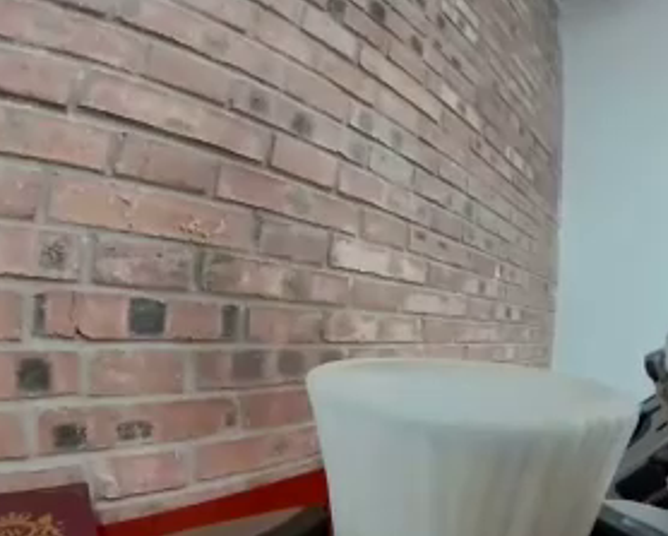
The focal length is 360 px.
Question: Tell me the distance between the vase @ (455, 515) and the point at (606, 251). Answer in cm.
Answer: About 144.7cm, straight-line.

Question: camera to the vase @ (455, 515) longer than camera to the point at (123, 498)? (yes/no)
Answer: no

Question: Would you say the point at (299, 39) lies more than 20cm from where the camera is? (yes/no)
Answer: yes

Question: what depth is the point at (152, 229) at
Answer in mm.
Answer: Somewhere near 421mm.

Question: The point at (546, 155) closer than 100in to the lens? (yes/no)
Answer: yes

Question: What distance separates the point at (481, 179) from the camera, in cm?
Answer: 86.4cm, roughly.

